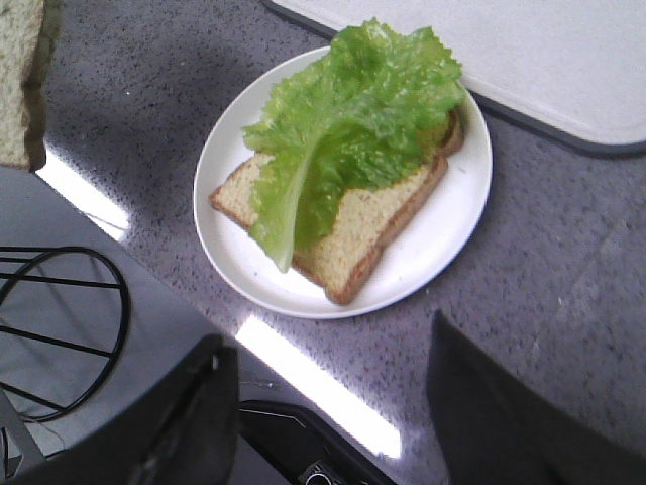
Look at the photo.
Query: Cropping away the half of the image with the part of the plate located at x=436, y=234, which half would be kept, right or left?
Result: left
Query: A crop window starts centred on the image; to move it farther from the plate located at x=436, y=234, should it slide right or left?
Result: left
